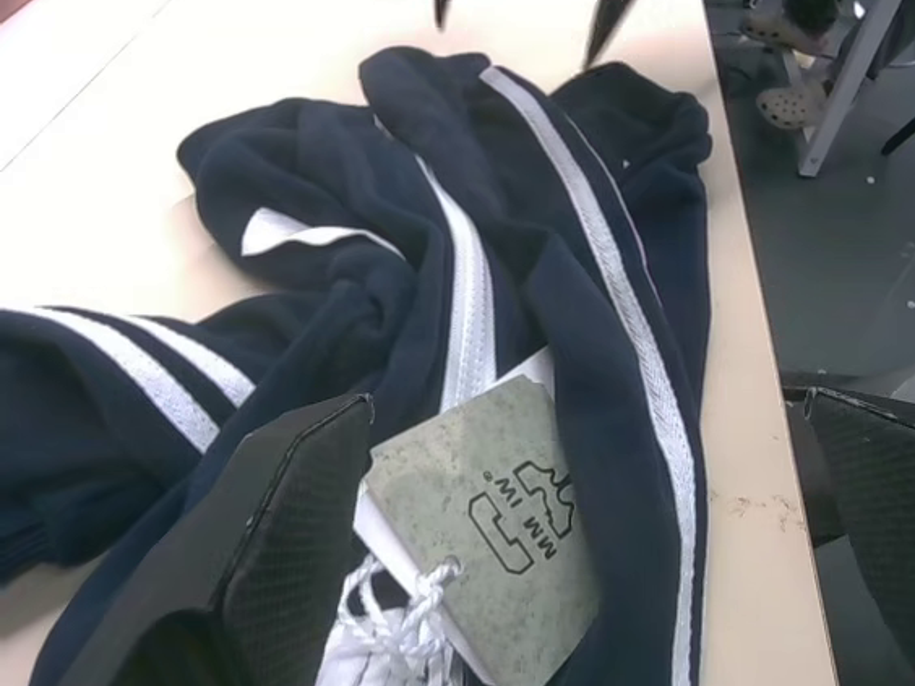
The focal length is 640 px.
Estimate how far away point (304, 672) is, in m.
0.071
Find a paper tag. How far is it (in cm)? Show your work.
Pixel: (471, 487)
Opposite edges: (432, 420), (557, 668)
Size in the image = √((557 - 432)² + (668 - 420)²) = 278 px
True size ≈ 7.5 cm
Depth = focal length × true size / size in the image = 640 × 7.5 / 278 = 17.3 cm
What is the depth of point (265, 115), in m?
0.299
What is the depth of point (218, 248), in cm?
30.7
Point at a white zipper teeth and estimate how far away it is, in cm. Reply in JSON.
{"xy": [665, 414], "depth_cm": 21.2}
